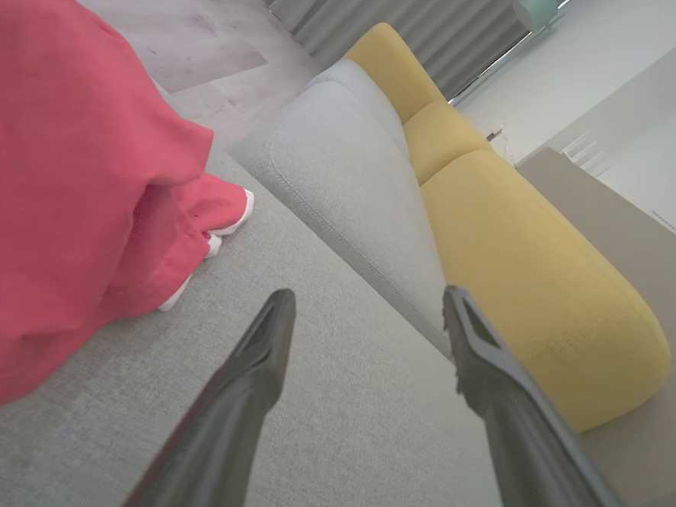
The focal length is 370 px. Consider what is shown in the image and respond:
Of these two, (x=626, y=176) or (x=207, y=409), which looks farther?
(x=626, y=176)

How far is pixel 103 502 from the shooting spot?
154 millimetres

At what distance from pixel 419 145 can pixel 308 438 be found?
2011 millimetres

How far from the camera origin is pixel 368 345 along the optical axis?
0.37 m

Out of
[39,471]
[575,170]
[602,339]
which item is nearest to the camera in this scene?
[39,471]

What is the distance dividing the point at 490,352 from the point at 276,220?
350 millimetres

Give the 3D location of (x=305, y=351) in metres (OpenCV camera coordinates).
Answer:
(-0.025, 0.077, 0.293)

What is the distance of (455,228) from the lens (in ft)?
3.88

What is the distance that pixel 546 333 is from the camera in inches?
26.91

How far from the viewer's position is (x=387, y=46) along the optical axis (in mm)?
2559

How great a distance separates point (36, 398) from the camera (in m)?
0.16

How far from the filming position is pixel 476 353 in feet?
0.25

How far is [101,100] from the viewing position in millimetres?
148

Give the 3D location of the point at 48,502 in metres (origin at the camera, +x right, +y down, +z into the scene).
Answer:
(-0.112, 0.096, 0.142)

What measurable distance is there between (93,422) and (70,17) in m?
0.17

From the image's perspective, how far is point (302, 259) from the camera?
15.23 inches

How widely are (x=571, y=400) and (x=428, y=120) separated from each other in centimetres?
193.9

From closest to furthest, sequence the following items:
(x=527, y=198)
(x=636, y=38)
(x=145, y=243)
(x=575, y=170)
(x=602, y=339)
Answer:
(x=145, y=243)
(x=602, y=339)
(x=527, y=198)
(x=575, y=170)
(x=636, y=38)

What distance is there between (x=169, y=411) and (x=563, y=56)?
2.97 metres

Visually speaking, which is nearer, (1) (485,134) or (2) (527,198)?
(2) (527,198)

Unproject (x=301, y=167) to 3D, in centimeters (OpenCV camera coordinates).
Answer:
(-6.0, -14.4, 63.3)

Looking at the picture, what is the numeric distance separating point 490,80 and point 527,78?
1.983ft

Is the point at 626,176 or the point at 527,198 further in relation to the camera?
the point at 626,176
